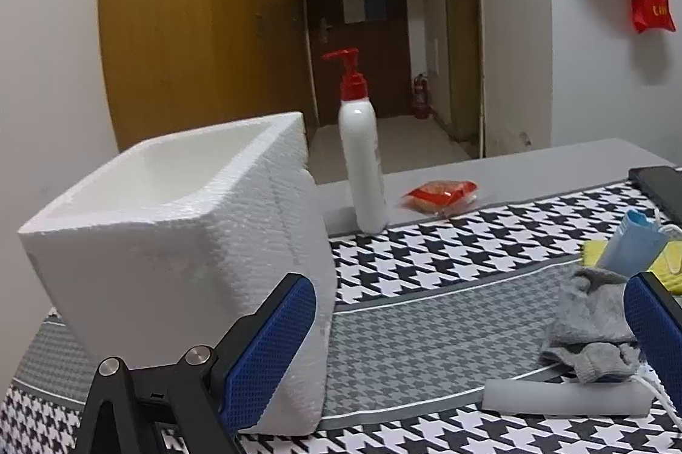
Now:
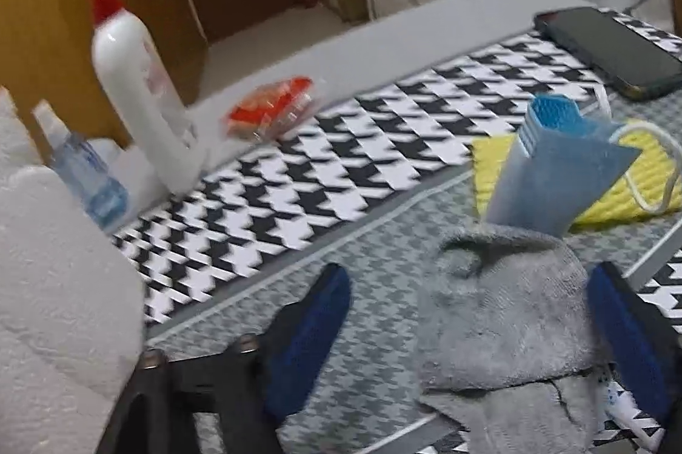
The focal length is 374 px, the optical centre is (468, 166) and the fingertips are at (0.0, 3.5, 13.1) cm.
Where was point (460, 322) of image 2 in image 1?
[577, 309]
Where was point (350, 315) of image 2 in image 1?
[503, 316]
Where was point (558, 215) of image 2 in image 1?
[630, 268]
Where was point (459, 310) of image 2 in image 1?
[578, 304]
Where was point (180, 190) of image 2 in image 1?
[368, 231]
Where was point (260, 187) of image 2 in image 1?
[438, 243]
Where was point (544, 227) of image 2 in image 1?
[623, 273]
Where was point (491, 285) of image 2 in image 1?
[593, 298]
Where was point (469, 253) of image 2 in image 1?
[586, 279]
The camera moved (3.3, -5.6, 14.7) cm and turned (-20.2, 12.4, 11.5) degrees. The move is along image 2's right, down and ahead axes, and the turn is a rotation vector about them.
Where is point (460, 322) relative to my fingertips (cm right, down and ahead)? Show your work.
In image 1: (577, 309)
Lens distortion: noticeable, but triangulation still works here
Corrected for the turn = (577, 309) rotated by (20.2, -12.4, -11.5) degrees = (500, 154)
Parallax in y = 154 - 322 = -168 px
Pixels from centre = 154 - 166 = -12 px
Depth = (focal length * move down - pixels from centre * move ahead) / parallax = (374 * (-5.6) - (-12) * 14.7) / (-168) = (-2094.4 - (-176.4)) / (-168) = -1918 / (-168) = 11.4 cm
Right of the camera ≈ -0.3 cm
Down from the camera ≈ 5.1 cm
From the fingertips = (right, down, depth) - fingertips = (-0.3, 5.1, 11.4) - (0.0, 3.5, 13.1) = (-0.3, 1.6, -1.7) cm
Is that point where the fingertips would close? maybe
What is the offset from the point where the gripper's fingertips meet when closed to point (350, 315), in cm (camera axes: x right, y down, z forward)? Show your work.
In image 1: (503, 316)
Lens distortion: noticeable, but triangulation still works here
Corrected for the turn = (503, 316) rotated by (20.2, -12.4, -11.5) degrees = (436, 176)
Parallax in y = 176 - 315 = -139 px
Pixels from centre = 176 - 166 = 10 px
Depth = (focal length * move down - pixels from centre * move ahead) / parallax = (374 * (-5.6) - 10 * 14.7) / (-139) = (-2094.4 - 147) / (-139) = -2241.4 / (-139) = 16.1 cm
Right of the camera ≈ -5.6 cm
Down from the camera ≈ 7.1 cm
From the fingertips = (right, down, depth) - fingertips = (-5.6, 7.1, 16.1) - (0.0, 3.5, 13.1) = (-5.6, 3.6, 3.0) cm
Is that point where the fingertips would close? no
